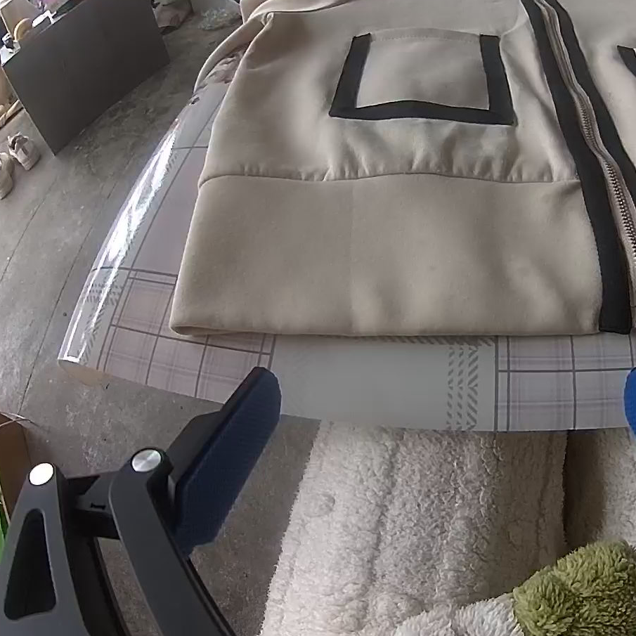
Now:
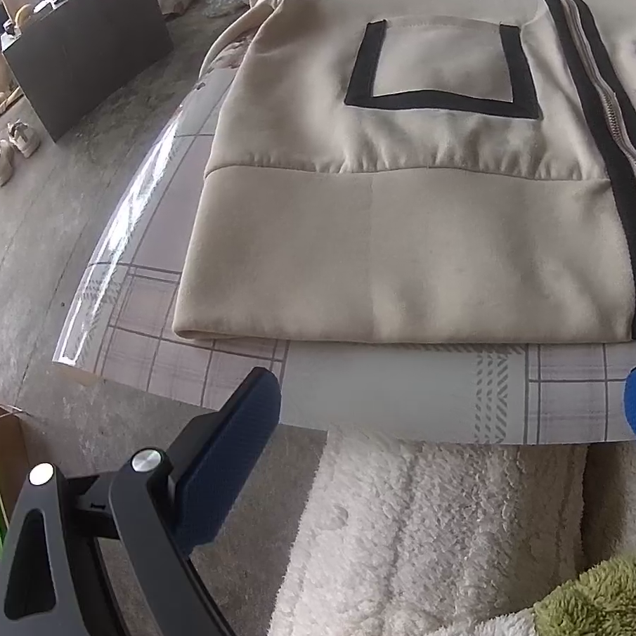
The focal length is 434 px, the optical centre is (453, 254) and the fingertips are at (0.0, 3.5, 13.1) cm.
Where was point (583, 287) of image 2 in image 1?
[550, 283]
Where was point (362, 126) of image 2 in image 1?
[345, 136]
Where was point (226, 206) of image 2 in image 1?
[219, 213]
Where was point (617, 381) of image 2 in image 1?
[585, 371]
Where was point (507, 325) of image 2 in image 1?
[476, 319]
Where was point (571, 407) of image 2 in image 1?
[540, 396]
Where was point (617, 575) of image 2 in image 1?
[593, 562]
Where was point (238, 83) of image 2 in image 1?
[230, 98]
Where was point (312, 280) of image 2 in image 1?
[297, 280]
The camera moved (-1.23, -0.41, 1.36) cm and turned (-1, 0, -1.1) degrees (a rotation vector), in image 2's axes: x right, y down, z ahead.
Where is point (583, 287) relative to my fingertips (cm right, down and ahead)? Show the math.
Same point in image 1: (550, 283)
Lens distortion: small
Without the rotation = (550, 283) rotated by (1, 0, 1.1) degrees = (549, 277)
Shift in x = 549 - 583 = -34 px
Pixels from centre = 549 - 453 = 96 px
Depth = (focal length * move right - pixels from centre * move ahead) / shift = (434 * (-1.23) - 96 * 1.36) / (-34) = (-533.82 - 130.56) / (-34) = -664.38 / (-34) = 19.5 cm
Right of the camera: about 6.1 cm
Down from the camera: about 1.5 cm
Offset = (right, down, depth) - fingertips = (6.1, 1.5, 19.5) - (0.0, 3.5, 13.1) = (6.1, -2.0, 6.4) cm
Between the fingers? no
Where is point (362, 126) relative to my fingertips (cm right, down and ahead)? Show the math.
Same point in image 1: (345, 136)
Lens distortion: too large to triangulate
Depth: about 23.5 cm
Right of the camera: about -5.2 cm
Down from the camera: about -7.3 cm
Offset = (right, down, depth) - fingertips = (-5.2, -7.3, 23.5) - (0.0, 3.5, 13.1) = (-5.2, -10.8, 10.4) cm
Between the fingers? no
